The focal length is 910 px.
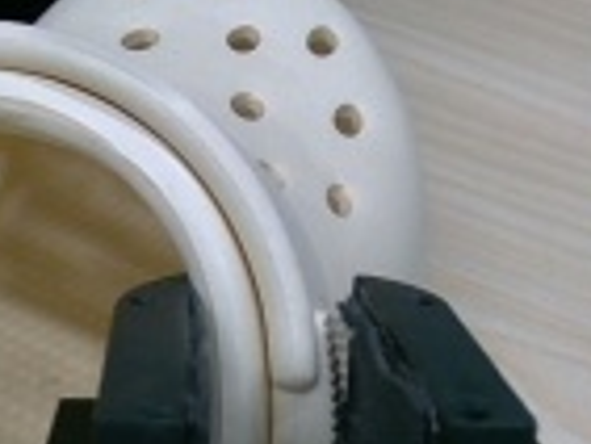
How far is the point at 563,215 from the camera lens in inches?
10.60

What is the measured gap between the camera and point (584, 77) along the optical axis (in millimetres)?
319

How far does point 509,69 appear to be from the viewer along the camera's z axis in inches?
12.37

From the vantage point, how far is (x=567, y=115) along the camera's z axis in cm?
30.3

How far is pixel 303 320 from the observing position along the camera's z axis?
93mm

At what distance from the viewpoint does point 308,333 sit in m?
0.09

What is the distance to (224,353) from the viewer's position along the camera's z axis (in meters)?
0.09

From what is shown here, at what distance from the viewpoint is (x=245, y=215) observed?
9.6 cm

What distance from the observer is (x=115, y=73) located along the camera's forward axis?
0.10 m
